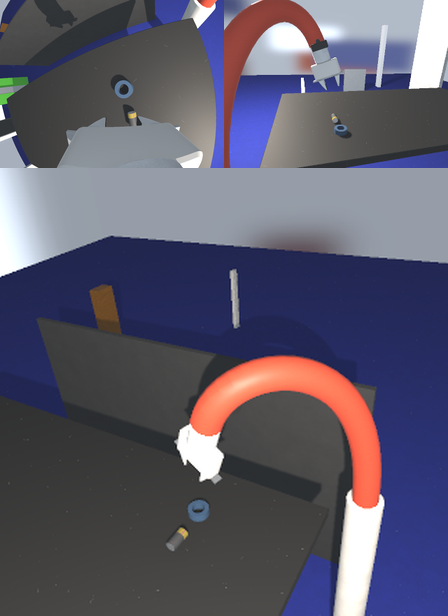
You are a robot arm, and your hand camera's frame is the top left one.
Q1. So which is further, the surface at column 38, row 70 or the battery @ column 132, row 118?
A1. The surface at column 38, row 70, by depth.

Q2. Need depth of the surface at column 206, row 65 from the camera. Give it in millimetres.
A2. Close to 250 mm.

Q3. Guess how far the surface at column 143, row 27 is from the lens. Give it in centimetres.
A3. It's about 93.0 cm away.

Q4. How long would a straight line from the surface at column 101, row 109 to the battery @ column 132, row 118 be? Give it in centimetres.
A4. ~11.4 cm

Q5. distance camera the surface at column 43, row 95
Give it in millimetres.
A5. Its depth is about 489 mm.

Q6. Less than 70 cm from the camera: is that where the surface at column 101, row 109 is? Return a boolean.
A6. True

